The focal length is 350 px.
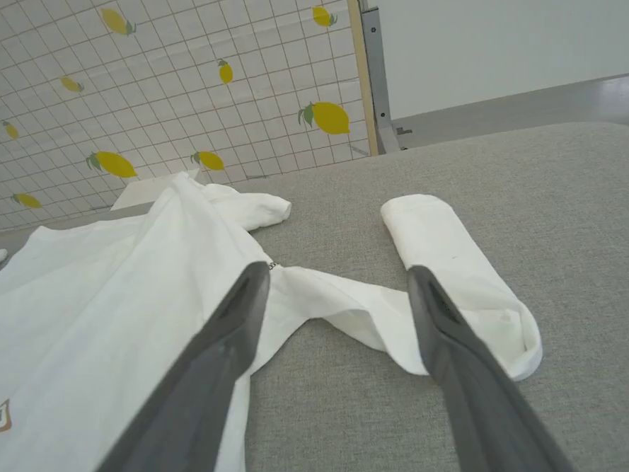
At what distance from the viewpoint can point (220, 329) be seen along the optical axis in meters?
0.082

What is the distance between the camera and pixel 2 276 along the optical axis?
1.220 ft

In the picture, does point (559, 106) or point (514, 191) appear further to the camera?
point (559, 106)

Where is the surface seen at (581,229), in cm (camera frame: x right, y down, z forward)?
(19.3, -0.5, 24.1)

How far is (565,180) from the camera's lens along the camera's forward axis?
284 millimetres

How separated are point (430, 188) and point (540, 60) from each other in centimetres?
90.5

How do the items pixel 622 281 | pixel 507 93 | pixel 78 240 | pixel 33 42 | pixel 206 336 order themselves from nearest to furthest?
pixel 206 336, pixel 622 281, pixel 78 240, pixel 33 42, pixel 507 93

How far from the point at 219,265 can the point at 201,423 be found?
8.39 inches

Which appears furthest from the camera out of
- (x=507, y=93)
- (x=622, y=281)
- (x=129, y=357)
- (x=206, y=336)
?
(x=507, y=93)

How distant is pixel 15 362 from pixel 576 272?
0.411m

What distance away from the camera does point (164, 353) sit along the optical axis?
232 millimetres

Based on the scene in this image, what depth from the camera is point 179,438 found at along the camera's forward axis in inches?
2.40

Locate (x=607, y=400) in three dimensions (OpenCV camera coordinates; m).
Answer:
(0.140, 0.079, 0.155)

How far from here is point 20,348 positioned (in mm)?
277

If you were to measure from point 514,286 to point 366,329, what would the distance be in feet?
0.332

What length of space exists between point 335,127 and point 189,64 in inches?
14.13

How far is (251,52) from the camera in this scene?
75.6 centimetres

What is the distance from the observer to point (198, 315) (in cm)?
24.7

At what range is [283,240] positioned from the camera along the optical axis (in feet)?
0.995

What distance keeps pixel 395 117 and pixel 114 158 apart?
2.634 feet

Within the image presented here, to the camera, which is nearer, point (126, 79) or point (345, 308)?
point (345, 308)

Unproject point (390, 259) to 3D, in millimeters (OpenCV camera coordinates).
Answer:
(57, 18, 257)
